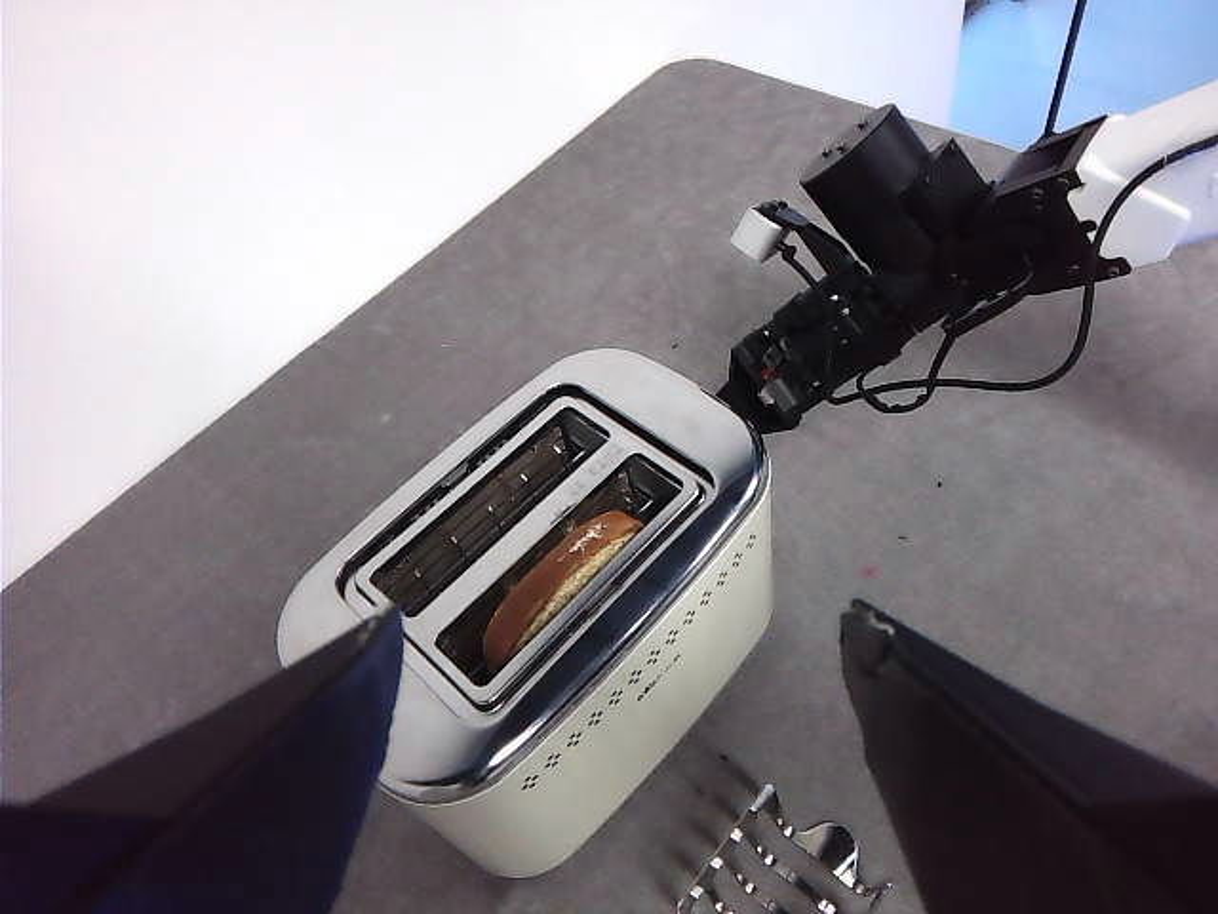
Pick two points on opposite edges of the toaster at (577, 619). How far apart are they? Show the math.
True size ≈ 21.7 cm
Edge pixels: (430, 459), (683, 735)
Size in the image = sqrt((683 - 430)^2 + (735 - 459)^2) = 374 px
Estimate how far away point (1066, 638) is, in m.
0.541
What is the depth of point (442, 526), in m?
0.450
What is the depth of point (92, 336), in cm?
65.7
